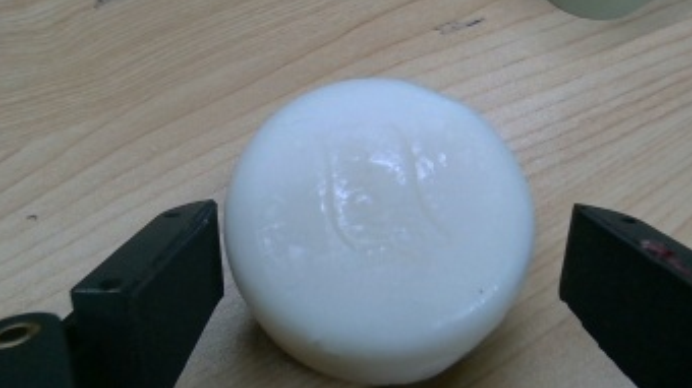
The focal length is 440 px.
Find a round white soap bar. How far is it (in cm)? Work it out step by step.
Location: (379, 214)
Opposite edges: (269, 120), (485, 336)
Size in the image = √((485 − 269)² + (336 − 120)²) = 305 px
Actual size ≈ 6.2 cm
Distance = focal length × actual size / size in the image = 440 × 6.2 / 305 = 8.9 cm
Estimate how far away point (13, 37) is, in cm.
15.4
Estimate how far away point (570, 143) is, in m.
0.136
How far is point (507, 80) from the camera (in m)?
0.147
